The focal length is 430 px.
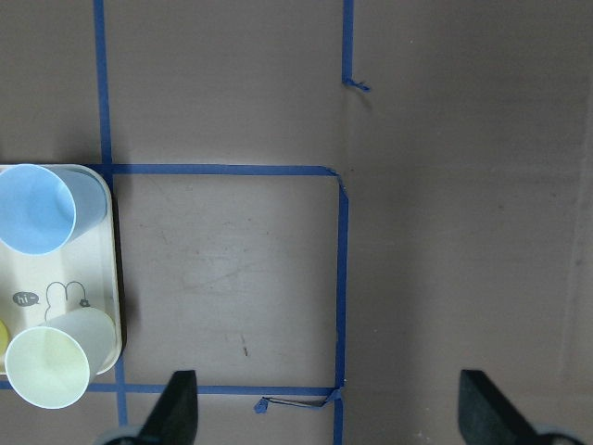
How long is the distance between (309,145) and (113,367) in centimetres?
32.2

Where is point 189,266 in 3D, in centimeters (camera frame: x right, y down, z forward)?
(-11.4, 4.4, 45.0)

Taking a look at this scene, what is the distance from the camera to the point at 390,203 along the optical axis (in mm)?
436

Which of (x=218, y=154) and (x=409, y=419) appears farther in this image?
(x=409, y=419)

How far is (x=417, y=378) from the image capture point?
46.5 cm

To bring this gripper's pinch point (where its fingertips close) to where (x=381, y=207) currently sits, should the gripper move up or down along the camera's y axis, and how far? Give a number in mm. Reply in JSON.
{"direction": "up", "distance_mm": 75}

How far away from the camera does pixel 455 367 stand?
0.463 m

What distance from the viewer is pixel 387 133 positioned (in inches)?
16.74

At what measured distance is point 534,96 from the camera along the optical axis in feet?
1.372

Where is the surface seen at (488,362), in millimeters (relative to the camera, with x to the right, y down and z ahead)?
(204, 149, 461)

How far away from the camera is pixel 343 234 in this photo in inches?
17.40

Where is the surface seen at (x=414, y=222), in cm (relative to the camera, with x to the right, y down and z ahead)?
(11.8, -0.1, 43.9)

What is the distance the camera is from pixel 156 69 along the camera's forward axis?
0.420 meters

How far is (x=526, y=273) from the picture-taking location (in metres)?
0.445

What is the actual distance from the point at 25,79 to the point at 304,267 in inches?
13.20

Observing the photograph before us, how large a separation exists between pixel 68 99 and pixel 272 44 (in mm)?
210

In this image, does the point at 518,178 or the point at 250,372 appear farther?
the point at 250,372

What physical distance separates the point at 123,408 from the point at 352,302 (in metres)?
0.281

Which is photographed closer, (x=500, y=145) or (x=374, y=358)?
(x=500, y=145)

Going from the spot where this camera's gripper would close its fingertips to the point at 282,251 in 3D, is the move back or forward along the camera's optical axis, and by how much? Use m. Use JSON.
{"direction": "forward", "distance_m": 0.285}

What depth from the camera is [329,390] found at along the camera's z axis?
469 millimetres

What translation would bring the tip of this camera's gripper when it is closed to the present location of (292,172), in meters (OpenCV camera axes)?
(-0.019, -0.109, 0.272)

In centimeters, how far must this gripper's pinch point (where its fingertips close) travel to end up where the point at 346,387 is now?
33.3

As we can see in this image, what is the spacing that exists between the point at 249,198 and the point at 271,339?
15.3 cm

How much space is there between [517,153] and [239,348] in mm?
349
